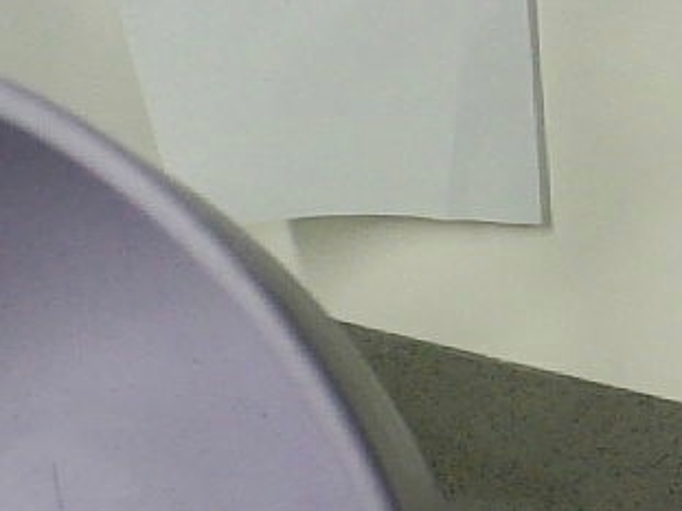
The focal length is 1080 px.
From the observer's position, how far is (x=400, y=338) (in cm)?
68.4

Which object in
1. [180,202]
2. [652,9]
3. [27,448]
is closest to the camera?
[180,202]

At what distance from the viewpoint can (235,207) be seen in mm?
622

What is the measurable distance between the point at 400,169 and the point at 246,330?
0.455 m

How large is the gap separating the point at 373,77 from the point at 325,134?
46 mm

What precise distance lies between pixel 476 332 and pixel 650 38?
229 mm

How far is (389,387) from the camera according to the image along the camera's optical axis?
652 mm

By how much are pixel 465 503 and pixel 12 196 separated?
1.526 feet

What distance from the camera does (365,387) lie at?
0.099 meters

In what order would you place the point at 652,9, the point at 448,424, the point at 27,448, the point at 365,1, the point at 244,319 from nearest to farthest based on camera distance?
the point at 244,319 < the point at 27,448 < the point at 652,9 < the point at 365,1 < the point at 448,424

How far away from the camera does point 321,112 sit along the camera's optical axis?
1.873ft

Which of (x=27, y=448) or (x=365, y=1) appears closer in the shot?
(x=27, y=448)

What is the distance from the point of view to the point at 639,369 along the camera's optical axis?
1.951ft

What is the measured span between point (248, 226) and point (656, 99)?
29.6 cm

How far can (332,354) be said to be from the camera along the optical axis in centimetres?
9.6

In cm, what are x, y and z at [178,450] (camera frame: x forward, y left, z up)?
(14.4, 2.1, -2.5)

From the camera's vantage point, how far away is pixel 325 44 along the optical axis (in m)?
0.546

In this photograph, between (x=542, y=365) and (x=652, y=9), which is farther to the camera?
(x=542, y=365)

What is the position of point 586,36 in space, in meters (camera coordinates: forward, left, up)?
(0.495, -0.111, 0.099)

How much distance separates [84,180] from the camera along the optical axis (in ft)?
0.418

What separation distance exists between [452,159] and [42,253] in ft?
1.447

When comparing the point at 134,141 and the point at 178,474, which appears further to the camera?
the point at 134,141

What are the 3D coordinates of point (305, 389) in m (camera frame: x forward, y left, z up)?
(0.091, 0.003, -0.011)
